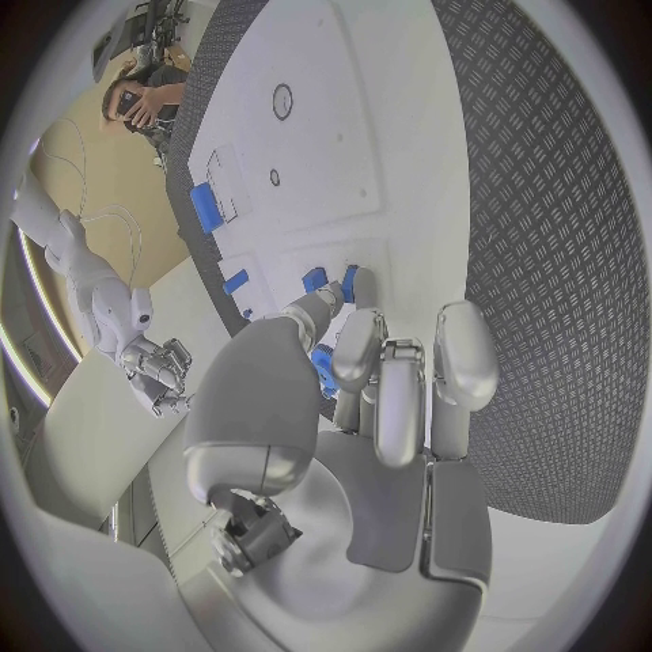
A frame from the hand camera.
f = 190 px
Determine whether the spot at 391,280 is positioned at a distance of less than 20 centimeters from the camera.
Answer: Yes
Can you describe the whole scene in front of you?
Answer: A silvery robotic hand fills the lower part of the view, reaching toward a pale surface with several blue pieces on it. A second, white robotic arm and hand is on the left, and a dark textured surface is on the right. In the upper left, a person seems to be holding up a dark device near their face.
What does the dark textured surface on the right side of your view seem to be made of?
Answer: Possibly metal or rubber tread plate
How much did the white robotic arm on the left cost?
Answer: I can't tell its price from what I see.
